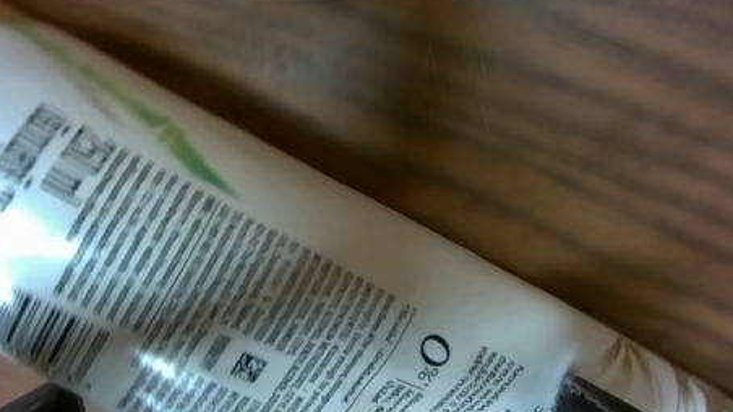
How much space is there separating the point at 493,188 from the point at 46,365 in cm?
8.8

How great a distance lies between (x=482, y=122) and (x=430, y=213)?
0.069ft

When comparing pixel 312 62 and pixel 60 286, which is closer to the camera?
pixel 60 286

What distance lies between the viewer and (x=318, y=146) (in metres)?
0.11

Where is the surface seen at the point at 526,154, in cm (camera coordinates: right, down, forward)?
(3.1, -1.0, 10.6)

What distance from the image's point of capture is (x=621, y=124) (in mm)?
103

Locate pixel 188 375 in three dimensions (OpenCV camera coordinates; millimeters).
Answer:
(-29, 28, 84)

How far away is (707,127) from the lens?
10.3 cm

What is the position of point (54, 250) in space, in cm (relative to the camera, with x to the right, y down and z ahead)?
(-4.9, 0.7, 7.8)

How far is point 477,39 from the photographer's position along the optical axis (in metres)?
0.10

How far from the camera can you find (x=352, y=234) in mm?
92

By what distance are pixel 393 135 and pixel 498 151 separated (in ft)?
0.07

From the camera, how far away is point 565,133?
10.4cm

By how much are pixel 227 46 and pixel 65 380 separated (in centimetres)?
6.7

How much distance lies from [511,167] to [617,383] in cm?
4.6

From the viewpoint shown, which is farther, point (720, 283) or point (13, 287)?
point (720, 283)

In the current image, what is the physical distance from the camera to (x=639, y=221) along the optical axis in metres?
0.11

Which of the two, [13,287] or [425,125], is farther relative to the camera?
[425,125]

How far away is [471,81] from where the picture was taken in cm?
10.1

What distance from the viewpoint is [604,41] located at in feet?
0.32
